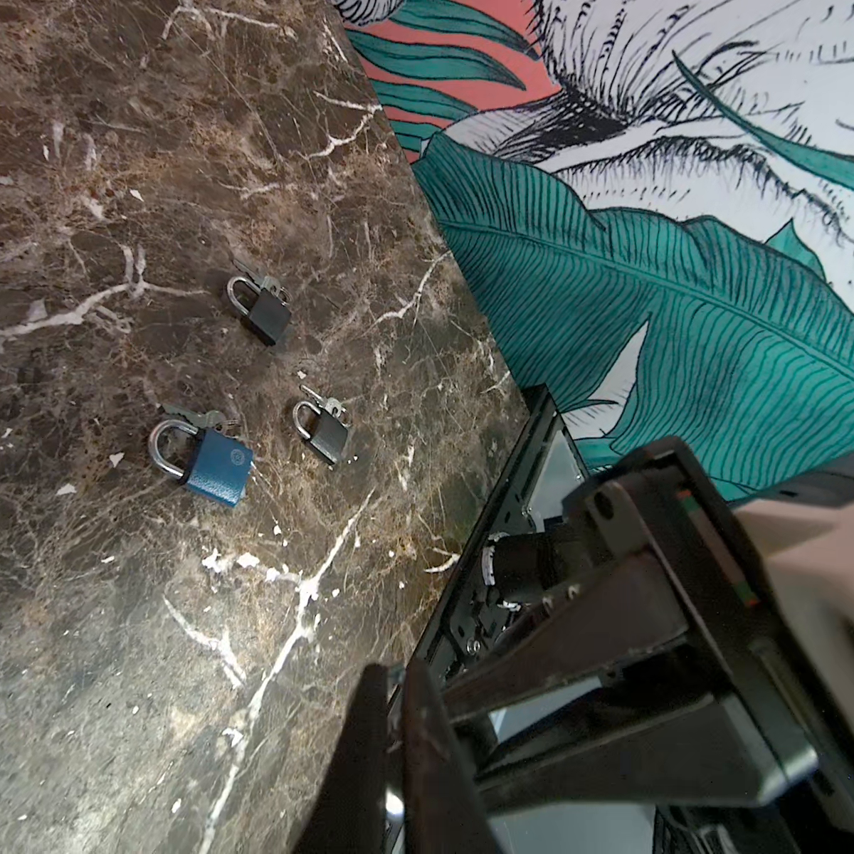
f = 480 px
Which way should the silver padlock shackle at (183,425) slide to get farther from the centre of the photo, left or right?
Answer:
Left.
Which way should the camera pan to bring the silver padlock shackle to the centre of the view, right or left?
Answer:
Left.
